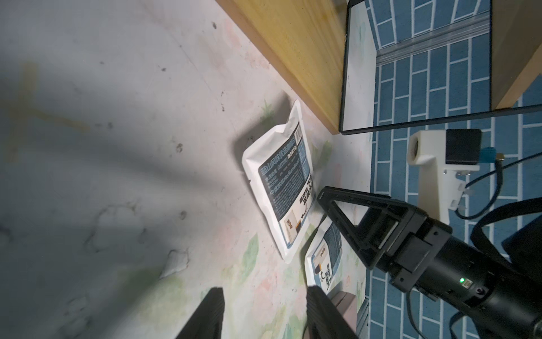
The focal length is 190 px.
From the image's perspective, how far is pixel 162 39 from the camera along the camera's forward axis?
9.5 centimetres

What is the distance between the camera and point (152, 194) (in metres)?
0.094

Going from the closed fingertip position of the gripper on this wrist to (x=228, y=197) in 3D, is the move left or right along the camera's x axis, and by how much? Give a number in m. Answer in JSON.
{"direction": "left", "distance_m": 0.025}

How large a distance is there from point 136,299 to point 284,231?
116mm

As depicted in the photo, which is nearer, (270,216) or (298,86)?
(270,216)

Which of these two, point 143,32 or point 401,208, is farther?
point 401,208

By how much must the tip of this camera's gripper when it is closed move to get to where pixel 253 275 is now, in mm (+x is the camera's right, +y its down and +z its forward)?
(-10, 22, 61)

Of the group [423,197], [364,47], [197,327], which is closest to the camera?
[197,327]

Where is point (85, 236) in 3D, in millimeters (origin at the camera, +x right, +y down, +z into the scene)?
(-71, 20, 75)

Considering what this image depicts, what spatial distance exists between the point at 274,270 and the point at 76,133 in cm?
16.5

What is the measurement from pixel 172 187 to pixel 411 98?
2.290 ft

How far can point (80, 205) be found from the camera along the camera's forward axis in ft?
0.241

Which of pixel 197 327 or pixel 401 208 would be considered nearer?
pixel 197 327

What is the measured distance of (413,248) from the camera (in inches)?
5.86

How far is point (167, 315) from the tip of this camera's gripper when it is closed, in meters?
0.055

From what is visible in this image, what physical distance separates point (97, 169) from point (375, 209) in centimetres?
20.2

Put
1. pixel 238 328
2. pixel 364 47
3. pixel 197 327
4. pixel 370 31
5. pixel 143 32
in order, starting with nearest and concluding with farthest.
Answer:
1. pixel 197 327
2. pixel 143 32
3. pixel 238 328
4. pixel 364 47
5. pixel 370 31

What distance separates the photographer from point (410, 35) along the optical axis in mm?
544

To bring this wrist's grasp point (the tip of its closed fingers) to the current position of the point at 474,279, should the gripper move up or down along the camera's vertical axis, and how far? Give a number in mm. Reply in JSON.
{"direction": "down", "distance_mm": 22}

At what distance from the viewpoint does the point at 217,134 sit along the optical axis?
12.2 cm

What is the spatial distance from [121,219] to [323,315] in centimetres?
9.2

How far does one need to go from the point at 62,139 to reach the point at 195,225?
0.220 ft

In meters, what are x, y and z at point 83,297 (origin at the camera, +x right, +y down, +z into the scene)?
(-0.072, 0.043, 0.075)

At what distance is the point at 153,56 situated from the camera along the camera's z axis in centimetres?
9.2

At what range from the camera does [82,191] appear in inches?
2.92

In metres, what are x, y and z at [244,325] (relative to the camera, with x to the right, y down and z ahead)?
(-0.016, 0.107, 0.150)

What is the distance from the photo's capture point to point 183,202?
106 millimetres
